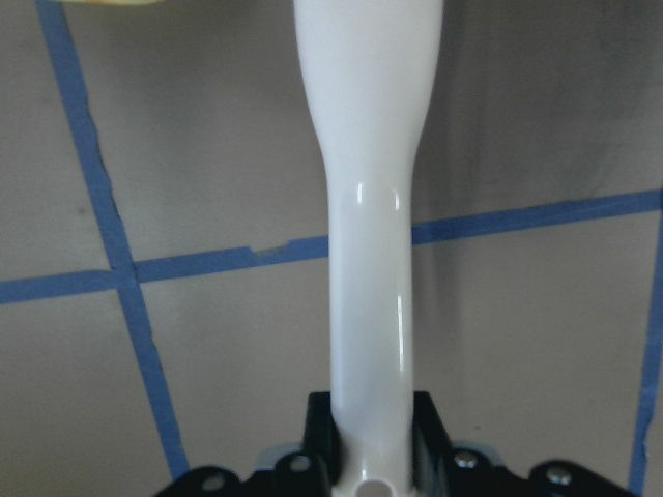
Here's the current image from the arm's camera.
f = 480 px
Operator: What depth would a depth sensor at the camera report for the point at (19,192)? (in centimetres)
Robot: approx. 18.9cm
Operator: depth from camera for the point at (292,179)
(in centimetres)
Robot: approx. 19.9cm
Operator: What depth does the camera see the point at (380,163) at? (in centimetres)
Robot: approx. 12.1cm
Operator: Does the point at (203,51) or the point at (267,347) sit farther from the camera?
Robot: the point at (267,347)
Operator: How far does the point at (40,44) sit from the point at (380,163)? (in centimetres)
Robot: approx. 14.0cm
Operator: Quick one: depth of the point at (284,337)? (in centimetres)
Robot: approx. 22.2cm
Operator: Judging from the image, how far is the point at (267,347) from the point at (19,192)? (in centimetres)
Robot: approx. 12.1cm
